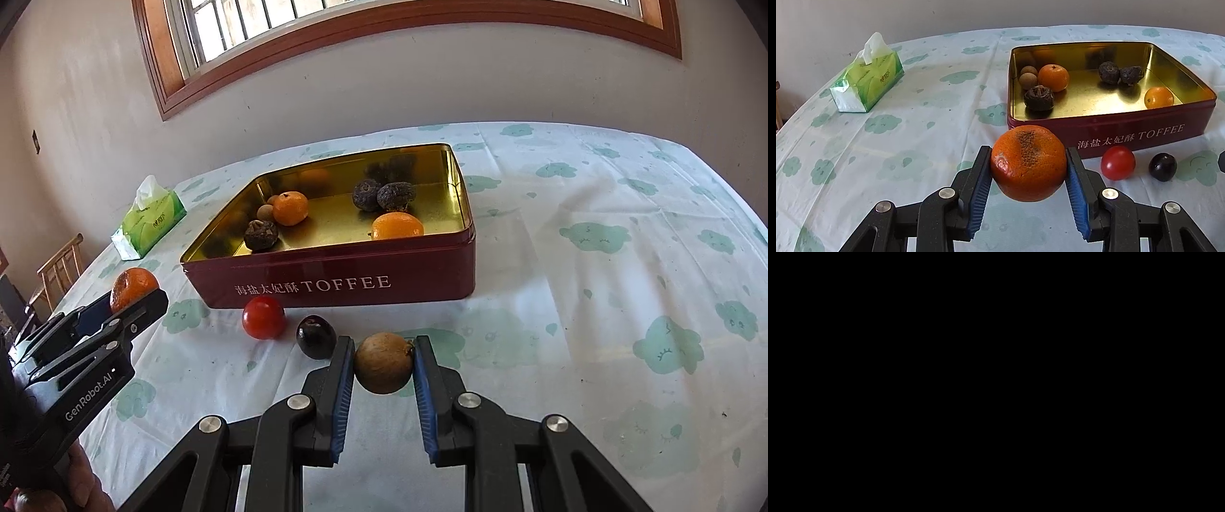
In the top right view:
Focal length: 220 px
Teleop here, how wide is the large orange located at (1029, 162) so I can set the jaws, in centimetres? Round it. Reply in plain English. The large orange located at (1029, 162) is approximately 4cm in width.
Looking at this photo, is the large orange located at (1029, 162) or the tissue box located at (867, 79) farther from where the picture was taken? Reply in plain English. Of the large orange located at (1029, 162) and the tissue box located at (867, 79), the more remote from the camera is the tissue box.
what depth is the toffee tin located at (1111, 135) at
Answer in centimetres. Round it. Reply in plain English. The toffee tin located at (1111, 135) appears at a camera distance of 18cm.
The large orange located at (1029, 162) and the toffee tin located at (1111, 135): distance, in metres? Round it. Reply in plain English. The actual distance between the large orange located at (1029, 162) and the toffee tin located at (1111, 135) is close to 0.11m.
